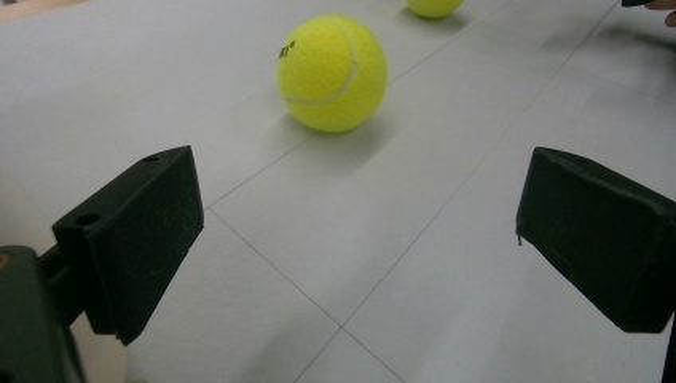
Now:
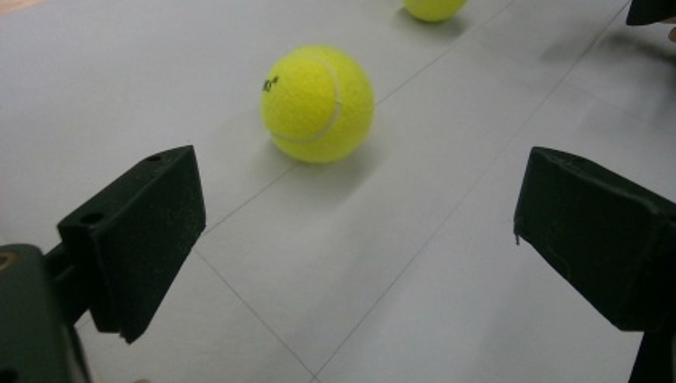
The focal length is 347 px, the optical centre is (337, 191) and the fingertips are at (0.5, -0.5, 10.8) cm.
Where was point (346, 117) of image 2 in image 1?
[362, 77]
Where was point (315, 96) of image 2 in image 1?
[332, 54]
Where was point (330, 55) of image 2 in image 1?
[346, 19]
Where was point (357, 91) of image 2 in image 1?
[372, 53]
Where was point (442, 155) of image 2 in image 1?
[454, 128]
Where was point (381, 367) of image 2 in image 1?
[411, 317]
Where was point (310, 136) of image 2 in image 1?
[327, 96]
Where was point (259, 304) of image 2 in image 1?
[279, 259]
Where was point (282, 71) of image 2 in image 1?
[299, 34]
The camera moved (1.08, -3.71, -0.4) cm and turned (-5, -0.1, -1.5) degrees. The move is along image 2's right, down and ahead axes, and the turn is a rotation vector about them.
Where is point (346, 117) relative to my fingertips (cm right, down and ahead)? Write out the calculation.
Same point in image 1: (362, 77)
Lens distortion: small
Without the rotation = (362, 77) rotated by (5, 0.1, 1.5) degrees = (367, 43)
Parallax in y = 43 - 117 = -74 px
Pixels from centre = 43 - 191 = -148 px
Depth = (focal length * move down - pixels from centre * move ahead) / parallax = (347 * (-3.71) - (-148) * (-0.4)) / (-74) = (-1287.37 - 59.2) / (-74) = -1346.57 / (-74) = 18.2 cm
Right of the camera = (x - centre x) * depth / focal length = (346 - 337) * 18.2 / 347 = 0.5 cm
Down from the camera = (y - centre y) * depth / focal length = (117 - 191) * 18.2 / 347 = -3.9 cm
From the fingertips = (right, down, depth) - fingertips = (0.5, -3.9, 18.2) - (0.5, -0.5, 10.8) = (0.0, -3.4, 7.4) cm
Would the fingertips close on that exact spot? no
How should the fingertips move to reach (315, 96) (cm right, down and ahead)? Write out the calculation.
Same point in image 1: (332, 54)
Lens distortion: small
Without the rotation = (332, 54) rotated by (5, 0.1, 1.5) degrees = (337, 18)
Parallax in y = 18 - 96 = -78 px
Pixels from centre = 18 - 191 = -173 px
Depth = (focal length * move down - pixels from centre * move ahead) / parallax = (347 * (-3.71) - (-173) * (-0.4)) / (-78) = (-1287.37 - 69.2) / (-78) = -1356.57 / (-78) = 17.4 cm
Right of the camera = (x - centre x) * depth / focal length = (315 - 337) * 17.4 / 347 = -1.1 cm
Down from the camera = (y - centre y) * depth / focal length = (96 - 191) * 17.4 / 347 = -4.8 cm
From the fingertips = (right, down, depth) - fingertips = (-1.1, -4.8, 17.4) - (0.5, -0.5, 10.8) = (-1.6, -4.3, 6.6) cm
Would the fingertips close on that exact spot? no
